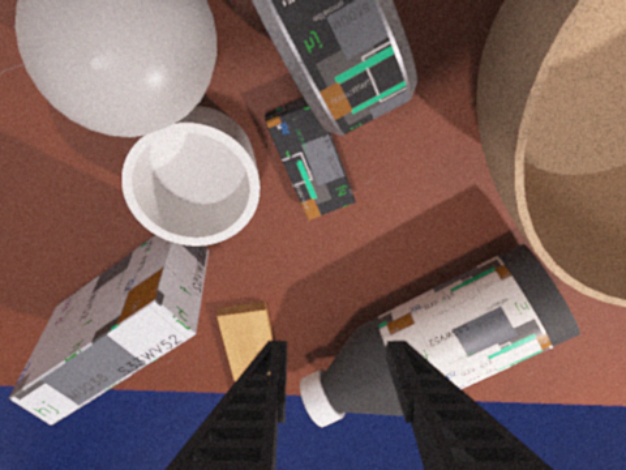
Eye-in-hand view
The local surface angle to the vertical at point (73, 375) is 90°.
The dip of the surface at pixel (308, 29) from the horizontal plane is 5°.
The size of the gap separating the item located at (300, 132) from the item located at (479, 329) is 6.9 cm.
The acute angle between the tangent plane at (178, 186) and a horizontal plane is 0°.
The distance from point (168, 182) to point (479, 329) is 17.2 cm.
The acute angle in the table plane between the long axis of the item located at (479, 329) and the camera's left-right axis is 32°.
